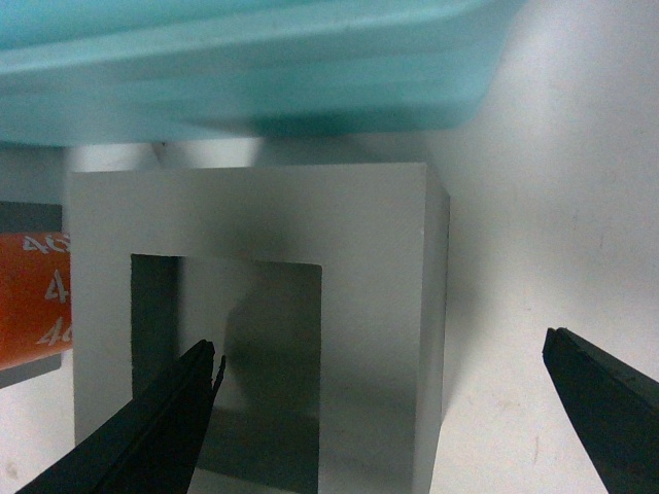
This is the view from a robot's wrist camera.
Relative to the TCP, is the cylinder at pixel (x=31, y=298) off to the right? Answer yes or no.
No.

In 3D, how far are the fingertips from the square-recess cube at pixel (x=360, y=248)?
3 cm.

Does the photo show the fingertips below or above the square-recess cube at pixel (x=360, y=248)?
Below.

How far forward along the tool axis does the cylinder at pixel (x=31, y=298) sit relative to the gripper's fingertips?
3 cm.

